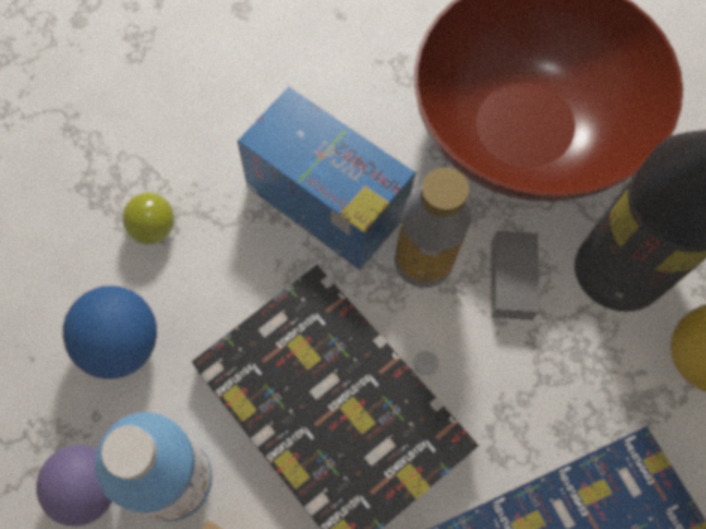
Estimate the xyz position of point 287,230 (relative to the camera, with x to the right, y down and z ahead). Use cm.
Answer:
(-5.5, -2.8, 65.5)

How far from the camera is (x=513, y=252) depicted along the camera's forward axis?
63.0 centimetres

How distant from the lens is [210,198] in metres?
0.664

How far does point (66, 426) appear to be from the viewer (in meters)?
0.590

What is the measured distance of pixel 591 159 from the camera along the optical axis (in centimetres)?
67.2

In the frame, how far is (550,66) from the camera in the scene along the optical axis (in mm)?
706

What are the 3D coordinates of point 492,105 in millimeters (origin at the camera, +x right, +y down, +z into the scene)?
(116, -134, 698)

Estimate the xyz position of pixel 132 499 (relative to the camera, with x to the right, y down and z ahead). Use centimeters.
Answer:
(-13.5, 14.4, 47.2)

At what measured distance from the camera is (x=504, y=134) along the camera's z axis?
0.688m

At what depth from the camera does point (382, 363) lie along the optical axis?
23.22 inches

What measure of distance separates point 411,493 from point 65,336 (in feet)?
0.890

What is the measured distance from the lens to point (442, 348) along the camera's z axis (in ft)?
2.042

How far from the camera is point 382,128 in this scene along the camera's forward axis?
692mm

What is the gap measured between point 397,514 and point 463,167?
25.4cm
